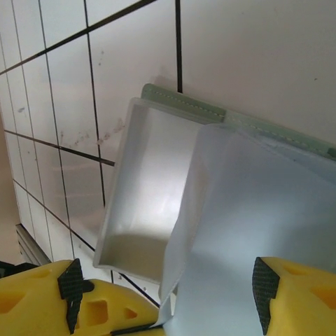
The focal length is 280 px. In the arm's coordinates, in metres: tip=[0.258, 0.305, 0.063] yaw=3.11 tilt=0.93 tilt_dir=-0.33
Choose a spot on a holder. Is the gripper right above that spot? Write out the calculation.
Holder: pixel (147, 188)
Where the gripper would land: (235, 239)
Offset right in the picture ≈ -0.064 m
Offset up in the picture ≈ 0.008 m
Picture right, in the arm's axes = (cos(yaw), sin(yaw)) = (cos(3.11), sin(3.11)) = (-1.000, 0.032)
Picture up, in the arm's axes = (-sin(yaw), cos(yaw)) = (-0.032, -1.000)
Move = offset right · picture right + offset up · picture up = -0.064 · (-1.000, 0.032) + 0.008 · (-0.032, -1.000) = (0.064, -0.010) m
Target = tip + move = (0.258, 0.305) + (0.064, -0.010) = (0.322, 0.295) m
Length of the move = √(0.064² + (-0.010)²) = 0.065 m
Lined up (within 0.02 m)? 0.065 ≥ 0.02, so no
